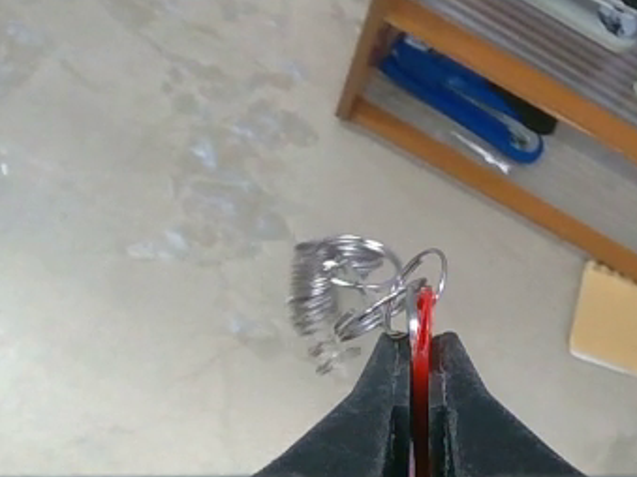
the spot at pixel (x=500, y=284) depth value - 585mm
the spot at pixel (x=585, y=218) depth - 612mm
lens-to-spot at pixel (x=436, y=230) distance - 593mm
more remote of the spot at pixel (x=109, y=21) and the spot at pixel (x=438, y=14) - the spot at pixel (x=109, y=21)
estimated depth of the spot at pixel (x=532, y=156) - 607mm
